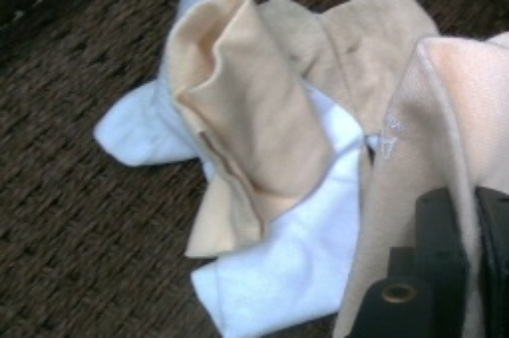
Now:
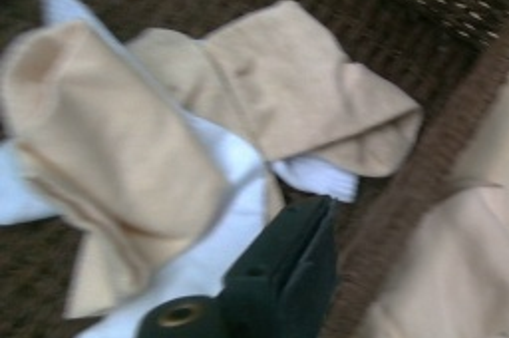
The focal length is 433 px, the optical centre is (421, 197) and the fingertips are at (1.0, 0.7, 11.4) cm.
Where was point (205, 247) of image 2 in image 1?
[308, 207]
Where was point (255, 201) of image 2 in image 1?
[351, 170]
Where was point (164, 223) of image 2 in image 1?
[280, 182]
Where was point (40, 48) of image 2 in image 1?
[204, 13]
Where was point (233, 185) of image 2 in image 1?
[336, 154]
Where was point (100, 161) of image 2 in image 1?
[243, 122]
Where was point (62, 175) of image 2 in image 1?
[216, 133]
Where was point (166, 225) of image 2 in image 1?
[282, 184]
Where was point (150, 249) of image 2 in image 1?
[265, 204]
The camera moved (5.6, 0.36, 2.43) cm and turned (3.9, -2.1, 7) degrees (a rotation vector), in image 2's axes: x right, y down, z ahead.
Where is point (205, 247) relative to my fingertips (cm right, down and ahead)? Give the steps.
In image 1: (308, 207)
Lens distortion: small
With the camera's turn undone = (308, 207) rotated by (-3.9, 2.1, -7) degrees = (328, 249)
Disparity in x = 328 - 205 = 123 px
Pixels from centre = 328 - 421 = -93 px
Depth = (focal length × move right - pixels from centre × move ahead) / disparity = (433 × 5.6 - (-93) × 2.43) / 123 = (2424.8 - (-225.99)) / 123 = 2650.79 / 123 = 21.6 cm
Right of the camera = (x - centre x) × depth / focal length = (205 - 421) × 21.6 / 433 = -10.8 cm
Down from the camera = (y - centre y) × depth / focal length = (247 - 197) × 21.6 / 433 = 2.5 cm
From the fingertips = (right, down, depth) - fingertips = (-10.8, 2.5, 21.6) - (1.0, 0.7, 11.4) = (-11.8, 1.8, 10.2) cm
Between the fingers? no
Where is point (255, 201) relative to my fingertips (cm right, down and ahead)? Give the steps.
In image 1: (351, 170)
Lens distortion: small
With the camera's turn undone = (351, 170) rotated by (-3.9, 2.1, -7) degrees = (366, 207)
Disparity in x = 366 - 255 = 111 px
Pixels from centre = 366 - 421 = -55 px
Depth = (focal length × move right - pixels from centre × move ahead) / disparity = (433 × 5.6 - (-55) × 2.43) / 111 = (2424.8 - (-133.65)) / 111 = 2558.45 / 111 = 23.0 cm
Right of the camera = (x - centre x) × depth / focal length = (255 - 421) × 23.0 / 433 = -8.8 cm
Down from the camera = (y - centre y) × depth / focal length = (201 - 197) × 23.0 / 433 = 0.2 cm
From the fingertips = (right, down, depth) - fingertips = (-8.8, 0.2, 23.0) - (1.0, 0.7, 11.4) = (-9.8, -0.5, 11.6) cm
Between the fingers? no
